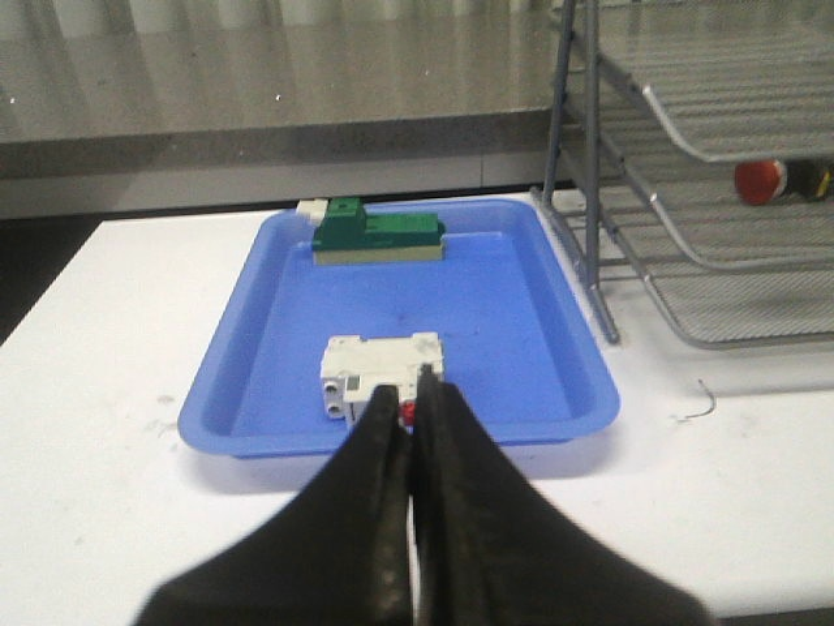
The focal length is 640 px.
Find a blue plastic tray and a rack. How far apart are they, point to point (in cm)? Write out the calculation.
Blue plastic tray: at (525, 364), depth ≈ 45.0 cm
Rack: at (736, 91), depth ≈ 46.9 cm
Gap across the image ≈ 25.1 cm
Depth gap = 46.9 - 45.0 = 1.9 cm
Total distance = √(gap across the image² + depth gap²) = √(25.1² + 1.9²) = 25.2 cm
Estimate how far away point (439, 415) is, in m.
0.103
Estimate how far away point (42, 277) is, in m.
0.747
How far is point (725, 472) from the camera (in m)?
0.363
